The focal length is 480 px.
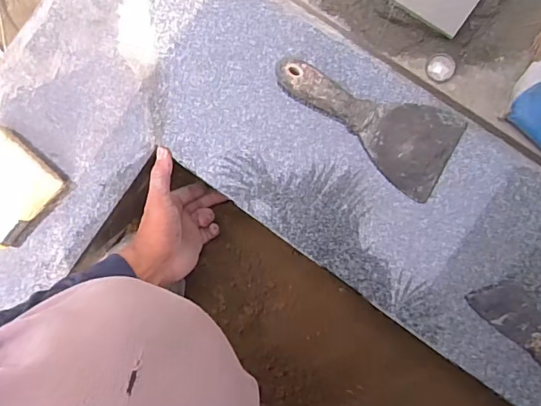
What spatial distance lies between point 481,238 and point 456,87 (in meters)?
1.120

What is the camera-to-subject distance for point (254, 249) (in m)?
0.602

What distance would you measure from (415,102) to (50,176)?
393 mm

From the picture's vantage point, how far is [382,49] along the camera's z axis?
1.553m

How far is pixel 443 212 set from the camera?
48.9cm

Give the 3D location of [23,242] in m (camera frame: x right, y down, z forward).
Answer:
(-0.271, 0.042, 0.531)

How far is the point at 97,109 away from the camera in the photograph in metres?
0.529

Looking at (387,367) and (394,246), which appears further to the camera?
(387,367)

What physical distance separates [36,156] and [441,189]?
43.4cm

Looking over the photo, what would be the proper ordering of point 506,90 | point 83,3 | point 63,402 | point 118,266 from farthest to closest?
1. point 506,90
2. point 83,3
3. point 118,266
4. point 63,402

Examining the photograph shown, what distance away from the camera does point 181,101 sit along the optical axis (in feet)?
1.710

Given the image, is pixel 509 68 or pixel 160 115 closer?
pixel 160 115

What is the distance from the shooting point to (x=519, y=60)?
1503 mm

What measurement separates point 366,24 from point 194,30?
1160 mm

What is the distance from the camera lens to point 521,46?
1.501m

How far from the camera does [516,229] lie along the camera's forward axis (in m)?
0.482

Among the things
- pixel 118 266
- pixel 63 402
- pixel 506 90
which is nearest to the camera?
pixel 63 402

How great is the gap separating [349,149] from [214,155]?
0.471ft

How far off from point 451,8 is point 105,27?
1.270 m

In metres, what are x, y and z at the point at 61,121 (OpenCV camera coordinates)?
(-0.233, -0.091, 0.534)

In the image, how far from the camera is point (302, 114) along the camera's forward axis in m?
0.507

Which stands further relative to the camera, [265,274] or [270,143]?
[265,274]

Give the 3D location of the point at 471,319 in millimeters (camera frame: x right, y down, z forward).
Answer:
(201, 115, 482)
